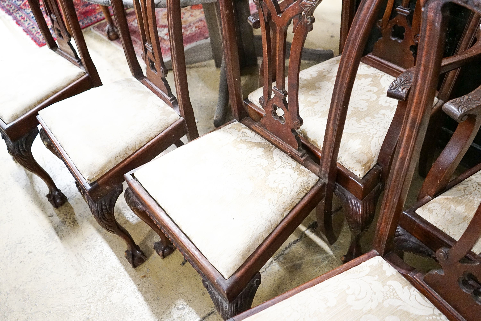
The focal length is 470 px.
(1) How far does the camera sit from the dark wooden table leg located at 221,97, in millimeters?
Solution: 2533 millimeters.
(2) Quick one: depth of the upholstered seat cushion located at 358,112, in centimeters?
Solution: 160.6 centimeters.
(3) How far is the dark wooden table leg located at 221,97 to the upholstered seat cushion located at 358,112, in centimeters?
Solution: 106.7 centimeters.
